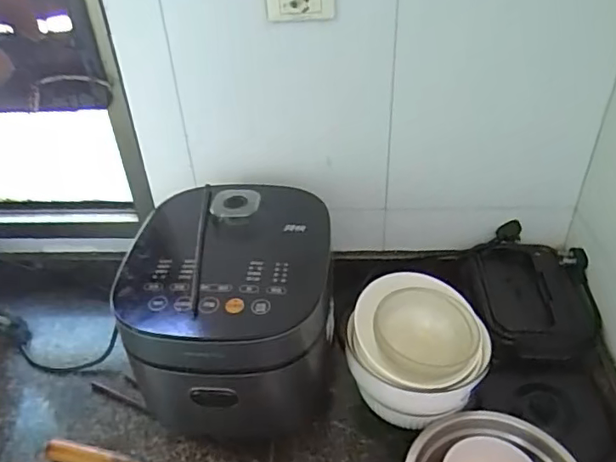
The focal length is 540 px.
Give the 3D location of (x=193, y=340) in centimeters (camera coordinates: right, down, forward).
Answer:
(-11.9, 11.3, 56.3)

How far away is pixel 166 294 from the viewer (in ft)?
1.978

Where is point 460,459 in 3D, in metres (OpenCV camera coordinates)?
(0.174, 0.263, 0.624)

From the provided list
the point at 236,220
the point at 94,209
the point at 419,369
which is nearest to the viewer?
the point at 419,369

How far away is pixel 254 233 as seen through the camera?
27.41 inches

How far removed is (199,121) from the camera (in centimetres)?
103.5

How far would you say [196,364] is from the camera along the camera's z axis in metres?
0.578

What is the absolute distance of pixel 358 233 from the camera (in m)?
0.872

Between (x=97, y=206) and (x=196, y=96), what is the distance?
260 millimetres

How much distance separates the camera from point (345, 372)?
852mm

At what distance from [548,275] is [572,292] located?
0.039 meters

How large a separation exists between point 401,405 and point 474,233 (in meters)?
0.356

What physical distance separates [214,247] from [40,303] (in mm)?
395

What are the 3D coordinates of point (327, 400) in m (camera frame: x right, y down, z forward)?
(0.027, 0.232, 0.746)

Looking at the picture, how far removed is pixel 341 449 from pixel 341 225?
1.098ft

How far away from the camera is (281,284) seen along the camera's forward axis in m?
0.611

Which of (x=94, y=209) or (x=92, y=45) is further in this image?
(x=94, y=209)

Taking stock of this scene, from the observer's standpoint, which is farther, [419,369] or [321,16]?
[321,16]

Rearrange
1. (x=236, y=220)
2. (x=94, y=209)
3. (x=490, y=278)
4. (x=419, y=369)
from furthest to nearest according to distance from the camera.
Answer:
1. (x=94, y=209)
2. (x=490, y=278)
3. (x=236, y=220)
4. (x=419, y=369)

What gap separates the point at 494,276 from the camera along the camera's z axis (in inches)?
31.43

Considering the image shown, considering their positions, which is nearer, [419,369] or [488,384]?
[419,369]

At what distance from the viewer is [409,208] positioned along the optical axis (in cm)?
84.6

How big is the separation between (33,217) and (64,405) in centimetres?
31.6
